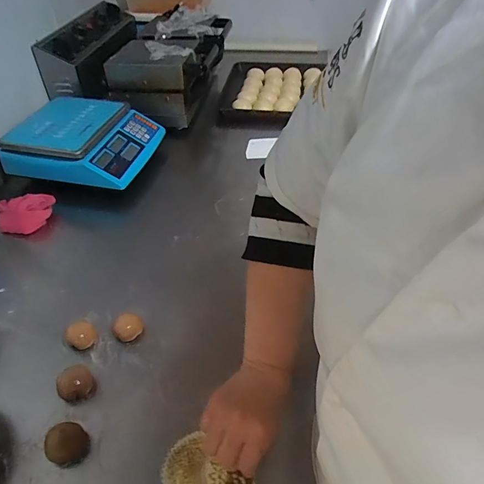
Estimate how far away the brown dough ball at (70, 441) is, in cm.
46.0
